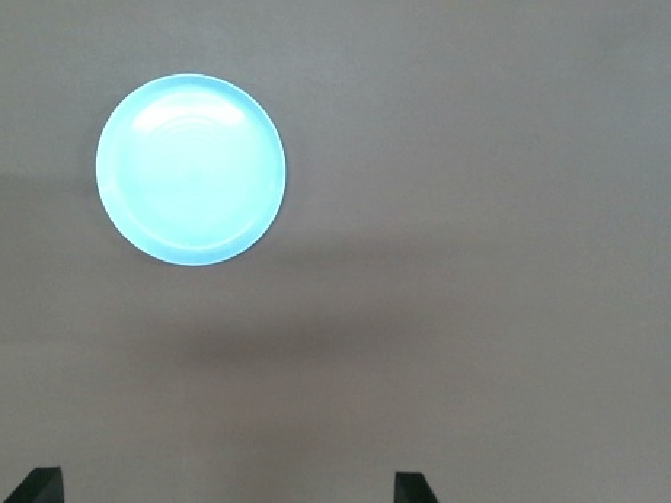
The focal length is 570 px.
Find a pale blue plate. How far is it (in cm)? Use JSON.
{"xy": [191, 173], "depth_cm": 56.7}
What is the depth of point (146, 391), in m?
0.62
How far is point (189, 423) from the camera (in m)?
0.63
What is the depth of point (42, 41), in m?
0.54
